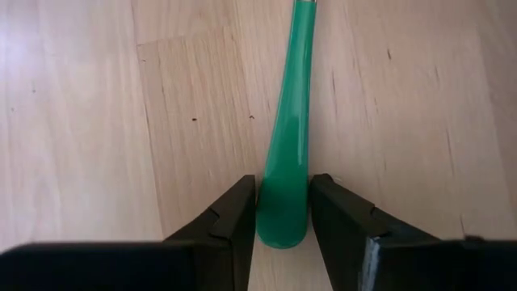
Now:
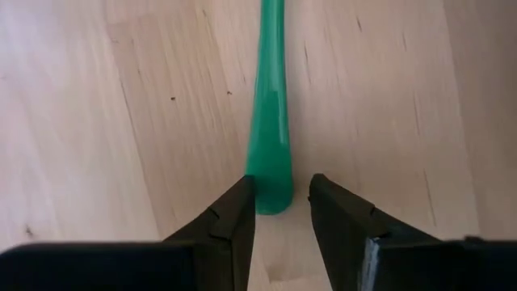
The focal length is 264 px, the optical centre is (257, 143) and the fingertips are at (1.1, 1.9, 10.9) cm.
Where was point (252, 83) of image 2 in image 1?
[275, 107]
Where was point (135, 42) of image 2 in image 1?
[162, 62]
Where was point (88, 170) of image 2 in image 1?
[100, 184]
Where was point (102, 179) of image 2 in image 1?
[113, 195]
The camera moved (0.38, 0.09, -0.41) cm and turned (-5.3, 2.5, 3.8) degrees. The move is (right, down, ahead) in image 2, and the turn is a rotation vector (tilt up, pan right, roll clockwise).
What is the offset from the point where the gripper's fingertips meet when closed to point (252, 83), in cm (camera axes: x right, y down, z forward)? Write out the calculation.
In image 1: (275, 107)
Lens distortion: small
With the camera's turn undone = (275, 107) rotated by (5.3, -2.5, -3.8) degrees = (260, 81)
Disparity in x = 260 - 252 = 8 px, too small to triangulate
Depth by eye ≈ 11.6 cm
Right of the camera = (x - centre x) × depth / focal length = (252 - 257) × 11.6 / 264 = -0.2 cm
Down from the camera = (y - centre y) × depth / focal length = (83 - 143) × 11.6 / 264 = -2.6 cm
From the fingertips = (right, down, depth) - fingertips = (-0.2, -2.6, 11.6) - (1.1, 1.9, 10.9) = (-1.3, -4.5, 0.7) cm
Would closing now pinch that exact spot? no
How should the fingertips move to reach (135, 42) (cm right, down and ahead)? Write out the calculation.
In image 1: (162, 62)
Lens distortion: small
With the camera's turn undone = (162, 62) rotated by (5.3, -2.5, -3.8) degrees = (139, 40)
Disparity in x = 139 - 135 = 4 px, too small to triangulate
Depth by eye ≈ 11.8 cm
Right of the camera = (x - centre x) × depth / focal length = (135 - 257) × 11.8 / 264 = -5.5 cm
Down from the camera = (y - centre y) × depth / focal length = (42 - 143) × 11.8 / 264 = -4.5 cm
From the fingertips = (right, down, depth) - fingertips = (-5.5, -4.5, 11.8) - (1.1, 1.9, 10.9) = (-6.6, -6.4, 0.9) cm
Would closing now pinch that exact spot? no
